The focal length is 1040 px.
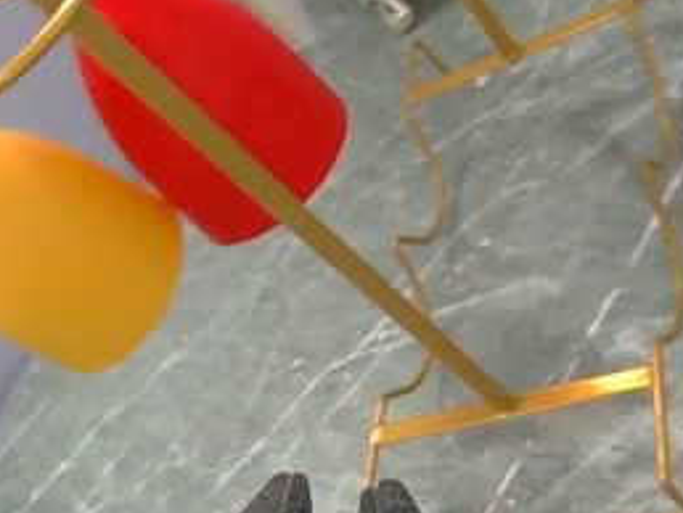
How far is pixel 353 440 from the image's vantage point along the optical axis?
59.2 cm

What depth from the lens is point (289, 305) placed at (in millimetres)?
694

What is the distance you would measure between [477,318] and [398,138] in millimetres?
181

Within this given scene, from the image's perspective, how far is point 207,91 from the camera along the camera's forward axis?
39.0cm

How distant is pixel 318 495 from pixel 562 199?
217mm

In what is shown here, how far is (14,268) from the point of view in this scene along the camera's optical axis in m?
0.38

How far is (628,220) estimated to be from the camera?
1.803 ft

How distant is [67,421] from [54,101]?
274 mm

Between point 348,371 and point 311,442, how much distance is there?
0.05m

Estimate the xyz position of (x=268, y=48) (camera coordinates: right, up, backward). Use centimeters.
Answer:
(-2.8, 8.0, -41.6)

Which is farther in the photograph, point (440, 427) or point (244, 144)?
point (440, 427)

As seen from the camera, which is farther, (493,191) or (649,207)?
(493,191)

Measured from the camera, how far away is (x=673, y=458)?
0.46 meters

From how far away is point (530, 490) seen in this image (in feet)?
1.63

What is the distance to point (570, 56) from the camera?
0.65 m

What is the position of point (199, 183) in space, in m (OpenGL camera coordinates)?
(-0.053, 0.027, -0.398)

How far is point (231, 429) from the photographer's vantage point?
2.183 ft

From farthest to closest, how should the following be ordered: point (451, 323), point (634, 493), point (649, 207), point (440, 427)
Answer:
point (451, 323) → point (649, 207) → point (440, 427) → point (634, 493)

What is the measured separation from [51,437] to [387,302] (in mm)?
469

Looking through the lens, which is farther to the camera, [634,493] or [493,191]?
[493,191]

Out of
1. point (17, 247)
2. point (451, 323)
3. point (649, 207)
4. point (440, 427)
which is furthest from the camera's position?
point (451, 323)

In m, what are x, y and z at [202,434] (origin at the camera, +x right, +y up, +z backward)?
(-0.091, -0.118, -0.680)

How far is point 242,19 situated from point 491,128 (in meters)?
0.28
